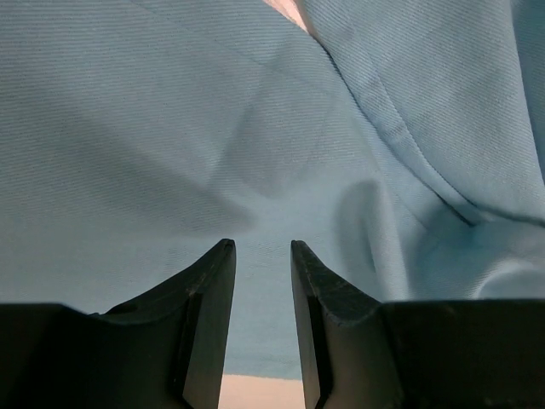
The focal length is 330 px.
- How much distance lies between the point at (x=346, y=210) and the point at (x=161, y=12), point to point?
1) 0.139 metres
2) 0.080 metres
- 1
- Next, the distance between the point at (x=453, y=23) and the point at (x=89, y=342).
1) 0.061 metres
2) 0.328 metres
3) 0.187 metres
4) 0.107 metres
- 3
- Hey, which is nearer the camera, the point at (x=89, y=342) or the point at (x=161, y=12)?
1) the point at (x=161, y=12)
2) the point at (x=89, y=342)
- 2
